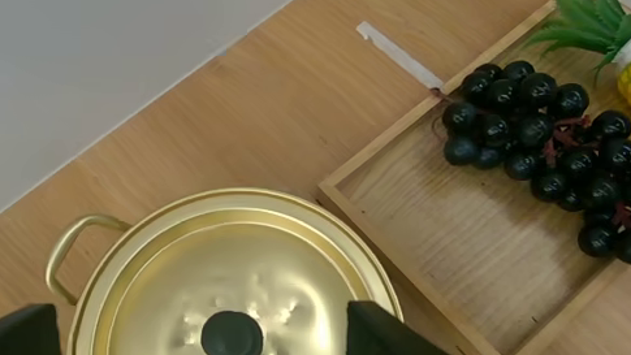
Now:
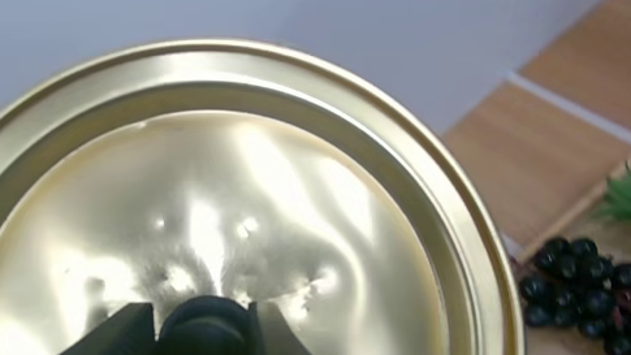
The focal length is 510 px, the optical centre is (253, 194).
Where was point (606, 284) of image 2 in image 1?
[543, 111]
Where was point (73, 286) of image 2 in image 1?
out of view
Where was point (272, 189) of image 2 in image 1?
out of view
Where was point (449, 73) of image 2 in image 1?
out of view
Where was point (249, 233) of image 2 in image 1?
out of view
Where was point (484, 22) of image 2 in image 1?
out of view
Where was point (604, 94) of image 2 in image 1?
out of view
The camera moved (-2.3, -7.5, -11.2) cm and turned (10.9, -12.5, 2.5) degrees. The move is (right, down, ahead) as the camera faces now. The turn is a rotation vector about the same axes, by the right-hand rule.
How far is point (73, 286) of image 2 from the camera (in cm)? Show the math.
Same point in image 1: out of view, so can't triangulate
Depth by eye ≈ 15.5 cm
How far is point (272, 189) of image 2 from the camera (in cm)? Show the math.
Same point in image 1: out of view, so can't triangulate
Depth by eye ≈ 16.1 cm
